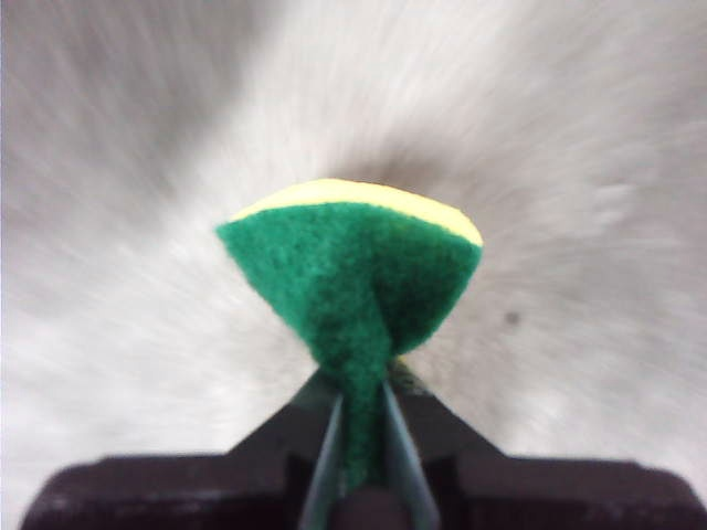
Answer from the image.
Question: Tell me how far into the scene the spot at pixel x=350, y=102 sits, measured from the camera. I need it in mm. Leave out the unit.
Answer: 149

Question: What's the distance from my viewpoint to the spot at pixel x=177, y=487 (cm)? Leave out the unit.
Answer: 5.4

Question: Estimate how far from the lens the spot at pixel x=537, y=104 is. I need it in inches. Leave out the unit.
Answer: 5.6

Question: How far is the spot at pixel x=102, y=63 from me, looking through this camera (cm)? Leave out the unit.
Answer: 15.3

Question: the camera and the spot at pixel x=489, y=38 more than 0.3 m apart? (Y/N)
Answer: N

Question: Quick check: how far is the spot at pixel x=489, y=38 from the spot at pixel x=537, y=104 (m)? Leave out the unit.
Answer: 0.023

